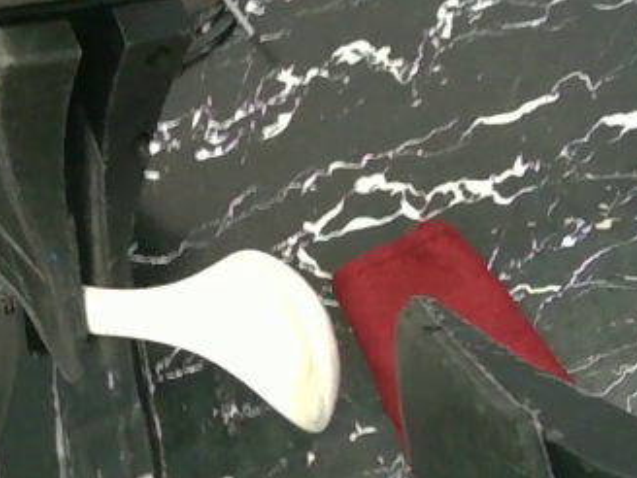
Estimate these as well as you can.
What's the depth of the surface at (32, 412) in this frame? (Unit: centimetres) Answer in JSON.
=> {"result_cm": 58.9}
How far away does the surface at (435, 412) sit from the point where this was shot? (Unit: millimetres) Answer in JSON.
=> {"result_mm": 119}
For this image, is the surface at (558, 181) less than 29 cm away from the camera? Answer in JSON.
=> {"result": false}
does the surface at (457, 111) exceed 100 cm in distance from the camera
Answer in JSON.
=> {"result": false}
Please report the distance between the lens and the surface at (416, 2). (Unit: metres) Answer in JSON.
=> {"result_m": 0.601}
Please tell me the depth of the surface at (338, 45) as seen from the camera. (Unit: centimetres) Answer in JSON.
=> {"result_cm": 61.1}
